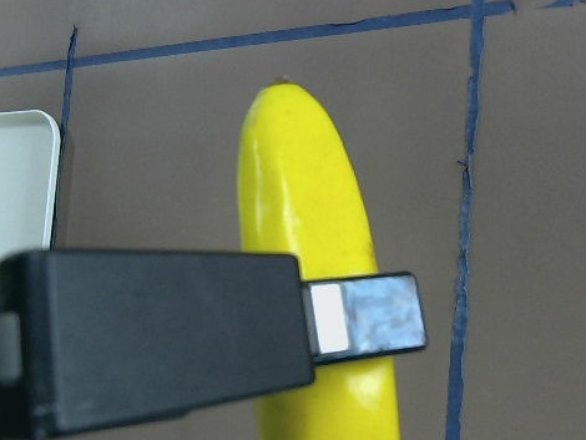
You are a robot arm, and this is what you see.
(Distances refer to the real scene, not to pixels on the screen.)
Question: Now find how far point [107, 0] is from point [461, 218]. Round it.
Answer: 0.41 meters

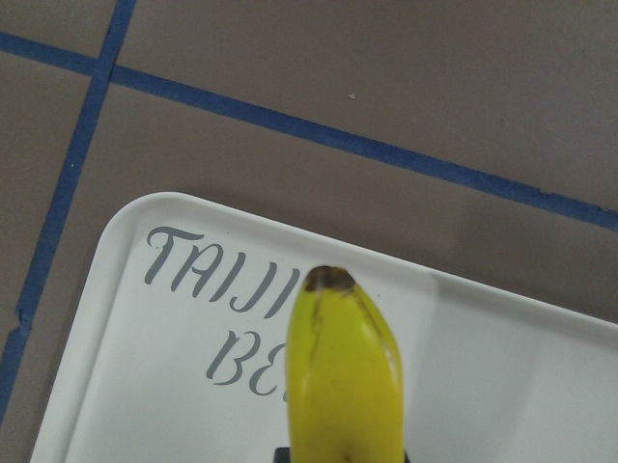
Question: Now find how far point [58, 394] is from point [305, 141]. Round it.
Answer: 0.17 meters

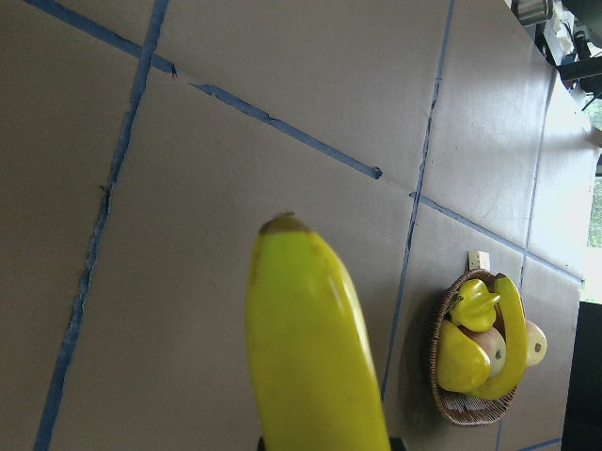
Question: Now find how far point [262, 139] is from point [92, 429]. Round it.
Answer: 0.28 meters

